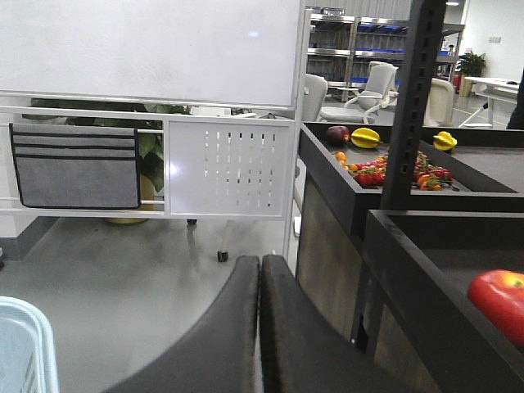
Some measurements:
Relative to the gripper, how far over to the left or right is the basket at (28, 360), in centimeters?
18.8 left

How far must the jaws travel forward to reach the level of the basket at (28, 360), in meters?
0.159

